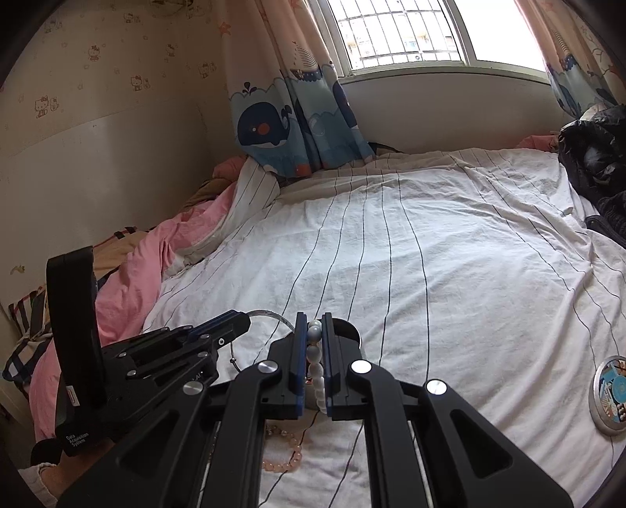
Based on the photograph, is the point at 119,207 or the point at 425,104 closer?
the point at 119,207

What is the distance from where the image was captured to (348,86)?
2.753ft

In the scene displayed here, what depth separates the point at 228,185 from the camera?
0.867 m

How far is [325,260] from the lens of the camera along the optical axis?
1.564ft

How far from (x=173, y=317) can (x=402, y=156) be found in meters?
0.968

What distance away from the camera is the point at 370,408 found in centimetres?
6.0

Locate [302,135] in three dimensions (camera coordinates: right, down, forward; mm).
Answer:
(-48, -519, 892)

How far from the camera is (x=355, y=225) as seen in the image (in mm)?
576

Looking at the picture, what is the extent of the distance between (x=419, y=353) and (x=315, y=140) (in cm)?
89.4

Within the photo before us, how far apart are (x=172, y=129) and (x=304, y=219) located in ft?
2.967

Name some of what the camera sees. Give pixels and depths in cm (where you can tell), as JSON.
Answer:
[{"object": "round tin lid", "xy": [610, 395]}, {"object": "pink quilt", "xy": [137, 273], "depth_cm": 42.9}, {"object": "pink beads", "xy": [285, 457], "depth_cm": 17.6}, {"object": "white bead bracelet", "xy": [315, 351]}]

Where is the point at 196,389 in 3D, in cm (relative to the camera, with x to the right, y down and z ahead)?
(-3.7, 4.0, 6.1)

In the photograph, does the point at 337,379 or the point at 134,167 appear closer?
the point at 337,379

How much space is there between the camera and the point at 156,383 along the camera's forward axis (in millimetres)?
95

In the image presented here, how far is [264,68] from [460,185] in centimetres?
89.2

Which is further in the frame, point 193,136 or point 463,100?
point 193,136

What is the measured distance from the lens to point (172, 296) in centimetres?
47.7

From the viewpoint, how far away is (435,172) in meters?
0.672
